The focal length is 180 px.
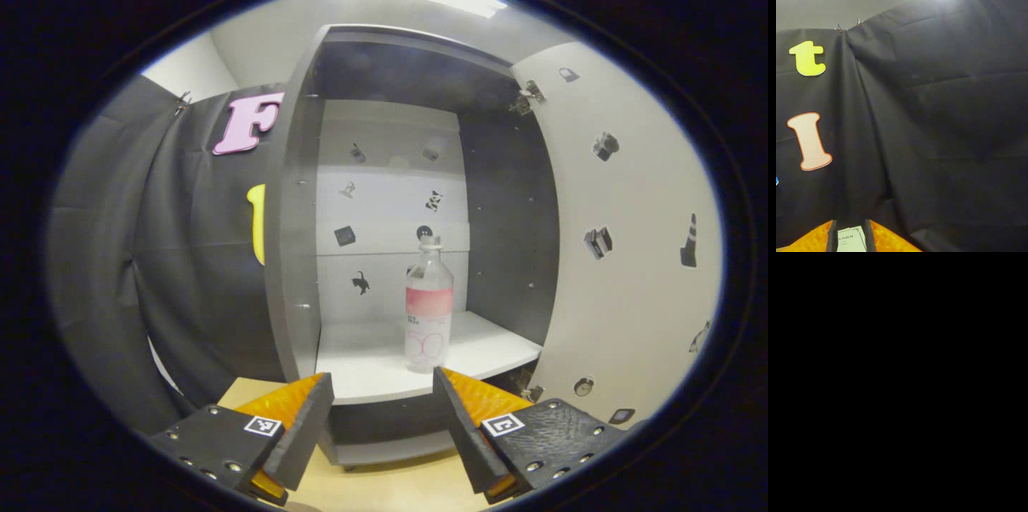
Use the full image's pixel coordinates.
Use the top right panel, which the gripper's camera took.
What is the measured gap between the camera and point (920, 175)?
0.734 metres

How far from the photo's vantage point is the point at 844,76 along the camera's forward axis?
86.7cm

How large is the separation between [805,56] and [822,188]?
0.801 meters

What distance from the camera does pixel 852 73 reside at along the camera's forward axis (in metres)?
0.890

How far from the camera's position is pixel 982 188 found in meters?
0.615

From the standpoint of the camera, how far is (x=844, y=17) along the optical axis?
999 millimetres

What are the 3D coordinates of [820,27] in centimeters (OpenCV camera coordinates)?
(-48.9, -81.1, 95.5)

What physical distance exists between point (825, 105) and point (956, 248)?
1.020 m

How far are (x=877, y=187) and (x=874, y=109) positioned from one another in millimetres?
417

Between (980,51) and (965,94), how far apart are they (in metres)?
0.233

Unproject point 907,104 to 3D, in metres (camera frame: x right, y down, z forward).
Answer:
(0.027, -0.108, 0.783)

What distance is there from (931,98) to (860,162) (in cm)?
45.4

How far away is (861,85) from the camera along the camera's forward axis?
0.880 meters

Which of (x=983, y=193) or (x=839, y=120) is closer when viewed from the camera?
(x=983, y=193)

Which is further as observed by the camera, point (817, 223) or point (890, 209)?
point (890, 209)

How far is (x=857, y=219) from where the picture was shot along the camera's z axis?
717mm

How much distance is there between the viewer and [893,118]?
79.7cm

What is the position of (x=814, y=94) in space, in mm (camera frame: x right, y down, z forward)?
(-415, -190, 767)

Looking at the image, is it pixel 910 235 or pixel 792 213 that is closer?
pixel 792 213

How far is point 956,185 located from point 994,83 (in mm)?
478

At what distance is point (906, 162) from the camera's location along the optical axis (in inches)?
29.77
